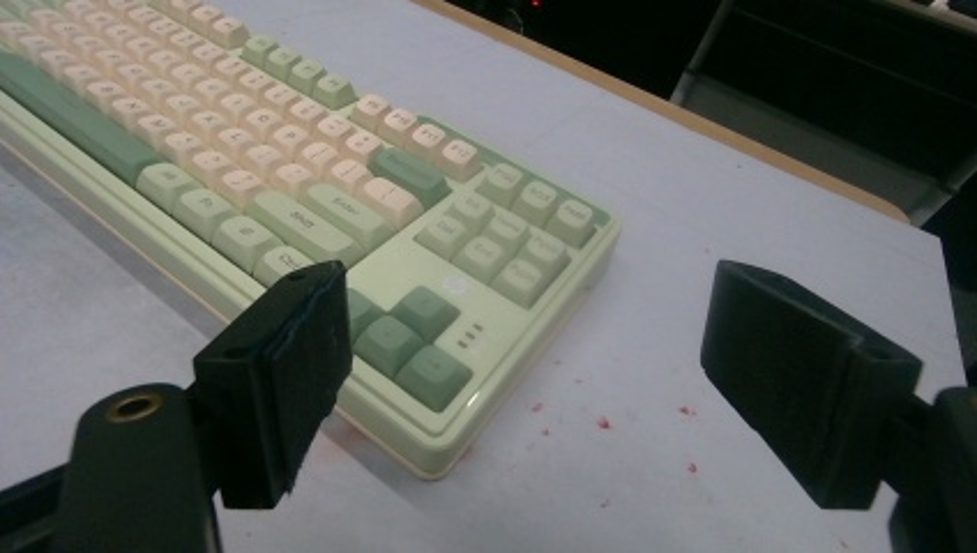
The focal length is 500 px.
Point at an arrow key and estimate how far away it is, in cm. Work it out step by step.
Position in the image: (432, 374)
Edge pixels: (414, 360), (455, 393)
Apparent size = sqrt((455 - 414)^2 + (393 - 360)^2) = 53 px
Actual size ≈ 1.7 cm
Depth = focal length * actual size / apparent size = 500 * 1.7 / 53 = 16.0 cm
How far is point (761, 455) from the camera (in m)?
0.205
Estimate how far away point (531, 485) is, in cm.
17.3
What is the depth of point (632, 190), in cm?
33.4
